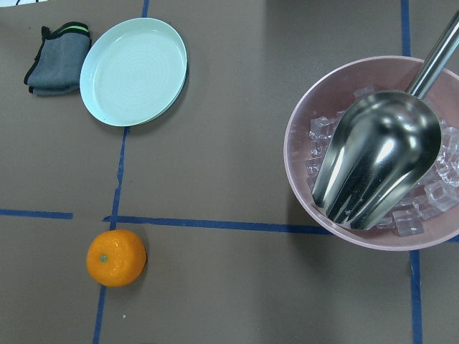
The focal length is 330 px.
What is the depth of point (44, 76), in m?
0.566
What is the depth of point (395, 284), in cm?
38.5
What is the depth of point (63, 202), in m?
0.522
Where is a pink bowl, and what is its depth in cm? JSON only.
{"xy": [330, 96], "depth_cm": 39.0}
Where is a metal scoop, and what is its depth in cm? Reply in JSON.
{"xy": [386, 142], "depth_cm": 33.9}
